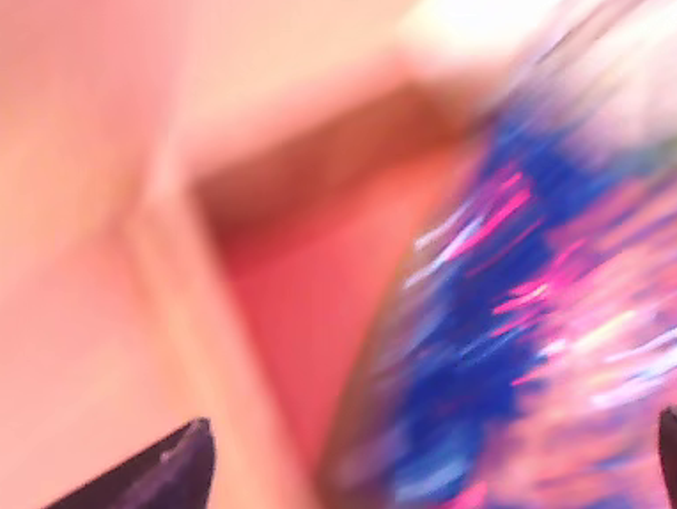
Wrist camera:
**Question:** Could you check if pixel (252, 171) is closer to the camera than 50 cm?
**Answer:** yes

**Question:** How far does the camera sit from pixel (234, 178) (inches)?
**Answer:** 9.6

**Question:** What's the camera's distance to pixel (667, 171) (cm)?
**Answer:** 22.4

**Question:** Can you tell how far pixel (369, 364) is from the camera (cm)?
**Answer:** 26.9

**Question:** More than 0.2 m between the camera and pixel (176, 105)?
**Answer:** yes

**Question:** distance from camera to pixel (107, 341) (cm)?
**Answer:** 27.5

